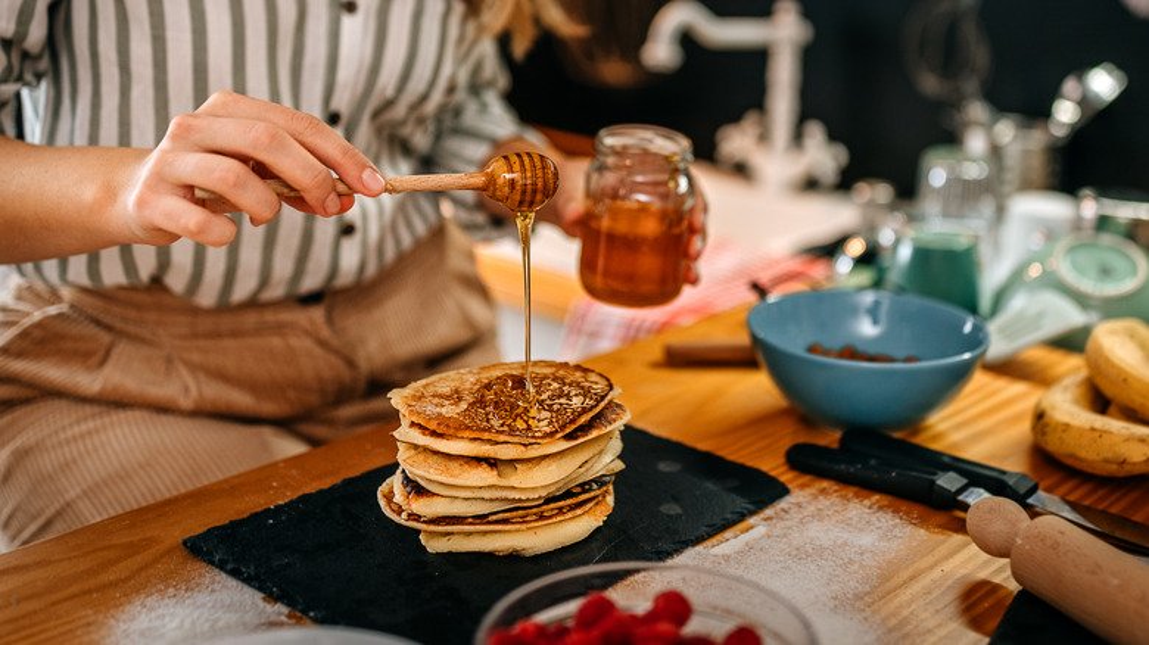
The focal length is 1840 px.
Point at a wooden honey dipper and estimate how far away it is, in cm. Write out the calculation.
Location: (494, 181)
Opposite edges: (196, 196), (556, 178)
Apparent size = √((556 - 196)² + (196 - 178)²) = 360 px
Physical size ≈ 17.8 cm
Distance = focal length × physical size / apparent size = 1840 × 17.8 / 360 = 91.0 cm
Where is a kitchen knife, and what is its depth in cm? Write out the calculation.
Location: (887, 476)
Opposite edges: (787, 452), (987, 497)
Apparent size = √((987 - 787)² + (497 - 452)²) = 205 px
Physical size ≈ 10.5 cm
Distance = focal length × physical size / apparent size = 1840 × 10.5 / 205 = 94.2 cm
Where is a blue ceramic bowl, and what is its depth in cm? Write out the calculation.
Location: (868, 333)
Opposite edges: (756, 348), (977, 362)
Apparent size = √((977 - 756)² + (362 - 348)²) = 221 px
Physical size ≈ 12.5 cm
Distance = focal length × physical size / apparent size = 1840 × 12.5 / 221 = 104.1 cm
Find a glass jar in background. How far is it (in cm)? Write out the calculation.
Location: (637, 215)
Opposite edges: (628, 305), (645, 125)
Apparent size = √((645 - 628)² + (305 - 125)²) = 181 px
Physical size ≈ 10.6 cm
Distance = focal length × physical size / apparent size = 1840 × 10.6 / 181 = 107.8 cm
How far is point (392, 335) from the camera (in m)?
1.194
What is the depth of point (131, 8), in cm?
105.0
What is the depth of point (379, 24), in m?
1.132
